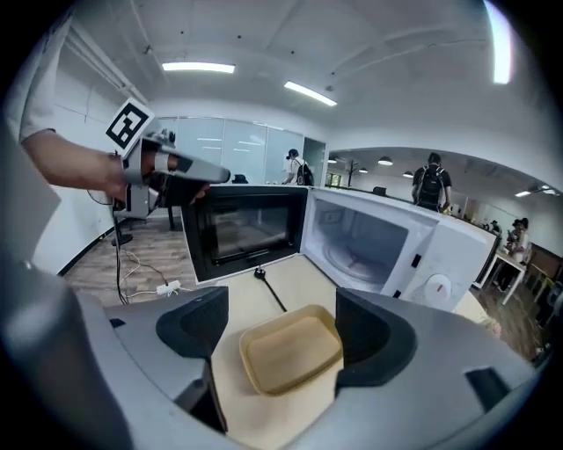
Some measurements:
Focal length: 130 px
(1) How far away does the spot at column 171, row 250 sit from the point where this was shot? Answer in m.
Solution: Approx. 1.502 metres
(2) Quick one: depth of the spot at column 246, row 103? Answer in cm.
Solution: Approx. 265.5 centimetres
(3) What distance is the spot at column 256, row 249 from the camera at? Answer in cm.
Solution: Approx. 37.2 centimetres
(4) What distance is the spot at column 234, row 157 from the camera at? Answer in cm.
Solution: Approx. 302.0 centimetres
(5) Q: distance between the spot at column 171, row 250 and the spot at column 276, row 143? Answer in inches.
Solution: Approx. 134.0 inches
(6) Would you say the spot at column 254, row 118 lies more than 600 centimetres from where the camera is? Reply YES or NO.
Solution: NO
